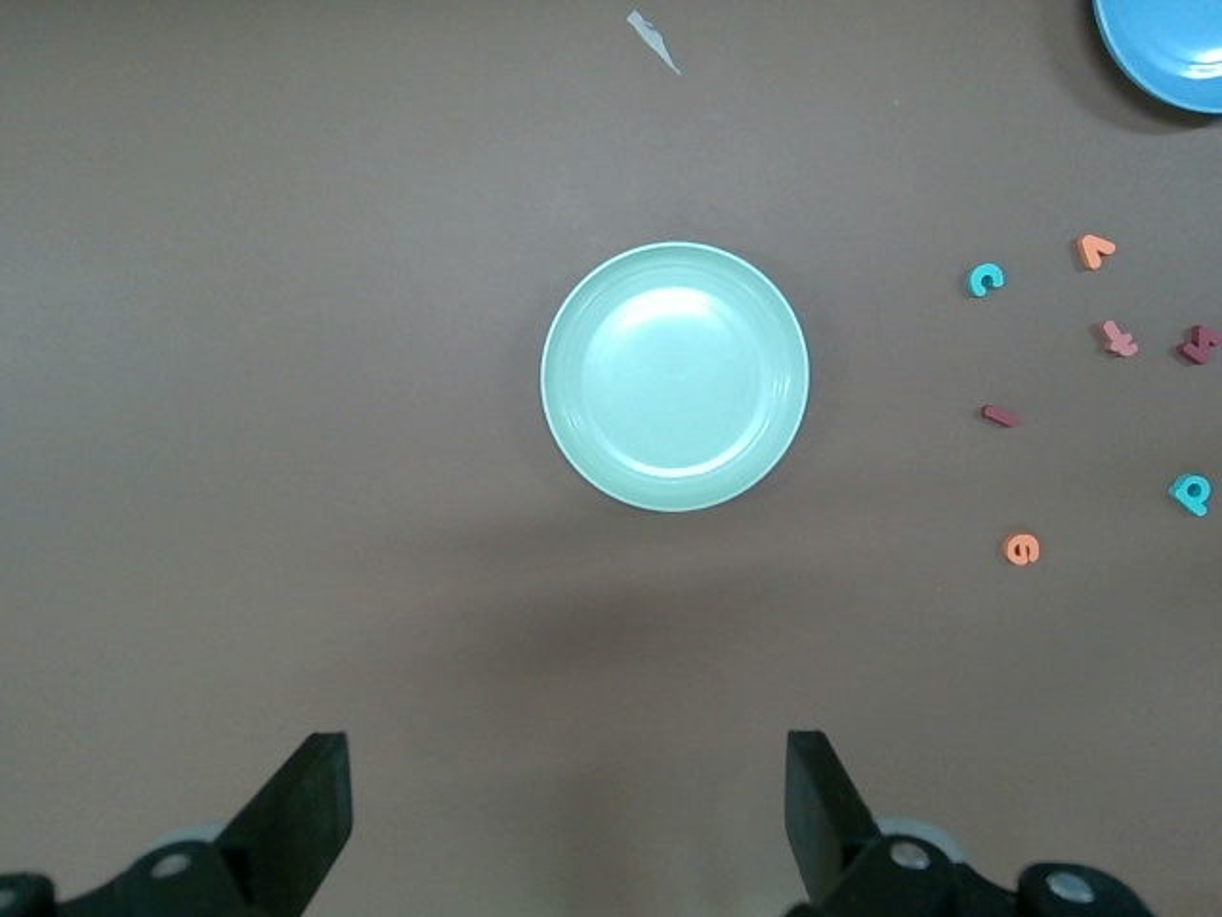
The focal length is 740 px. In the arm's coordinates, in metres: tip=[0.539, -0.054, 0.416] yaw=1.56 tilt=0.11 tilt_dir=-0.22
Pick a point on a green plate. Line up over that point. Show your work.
Green plate: pixel (676, 367)
Going straight down, the gripper lands at: (615, 444)
Error right in the picture ≈ 0.048 m
Error up in the picture ≈ 0.058 m
Picture right, in the arm's axes = (cos(yaw), sin(yaw)) = (cos(1.56), sin(1.56)) = (0.011, 1.000)
Picture up, in the arm's axes = (-sin(yaw), cos(yaw)) = (-1.000, 0.011)
Move = error right × picture right + error up × picture up = 0.048 × (0.011, 1.000) + 0.058 × (-1.000, 0.011) = (-0.057, 0.049) m
Target = tip + move = (0.539, -0.054) + (-0.057, 0.049) = (0.482, -0.005) m
Distance to move = √((-0.057)² + 0.049²) = 0.075 m
Already lined up (within 0.02 m)? 0.075 ≥ 0.02, so no
